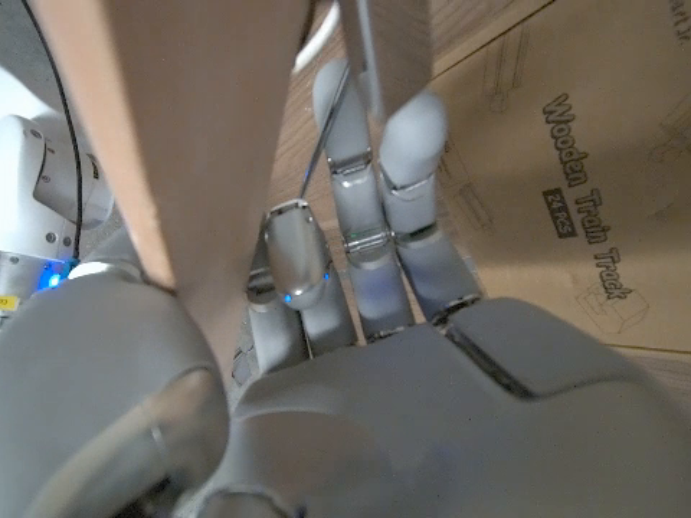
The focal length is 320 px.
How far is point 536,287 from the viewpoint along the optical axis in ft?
0.806

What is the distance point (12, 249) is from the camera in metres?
0.201

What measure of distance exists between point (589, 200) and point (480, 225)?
0.058 metres

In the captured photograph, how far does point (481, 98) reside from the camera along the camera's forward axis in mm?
193

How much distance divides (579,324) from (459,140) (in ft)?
0.463

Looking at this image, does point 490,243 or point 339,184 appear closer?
point 339,184

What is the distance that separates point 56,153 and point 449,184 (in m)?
0.311

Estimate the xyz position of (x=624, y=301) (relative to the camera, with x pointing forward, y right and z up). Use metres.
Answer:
(0.220, 0.161, -0.024)

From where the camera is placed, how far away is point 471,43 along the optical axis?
0.180 metres

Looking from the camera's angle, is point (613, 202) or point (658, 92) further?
point (613, 202)

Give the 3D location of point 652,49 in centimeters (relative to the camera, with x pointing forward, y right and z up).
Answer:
(15.2, 11.9, 7.6)

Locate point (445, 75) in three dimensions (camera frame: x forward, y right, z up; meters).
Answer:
(0.194, 0.053, 0.094)

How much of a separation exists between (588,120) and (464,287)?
0.129 m

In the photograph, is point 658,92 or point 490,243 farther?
point 490,243

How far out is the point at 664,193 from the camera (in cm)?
18.0

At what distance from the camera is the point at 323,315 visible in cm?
10.2

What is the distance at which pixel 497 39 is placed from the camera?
17.3 centimetres

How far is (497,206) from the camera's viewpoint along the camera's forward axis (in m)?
0.226

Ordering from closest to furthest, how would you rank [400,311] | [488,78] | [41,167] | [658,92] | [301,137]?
1. [400,311]
2. [658,92]
3. [488,78]
4. [41,167]
5. [301,137]

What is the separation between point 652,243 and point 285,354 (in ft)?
0.664

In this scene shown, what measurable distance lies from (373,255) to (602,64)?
13.6 centimetres

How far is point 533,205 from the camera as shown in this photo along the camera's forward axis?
0.214 metres

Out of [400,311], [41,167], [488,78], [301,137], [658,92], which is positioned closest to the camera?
[400,311]
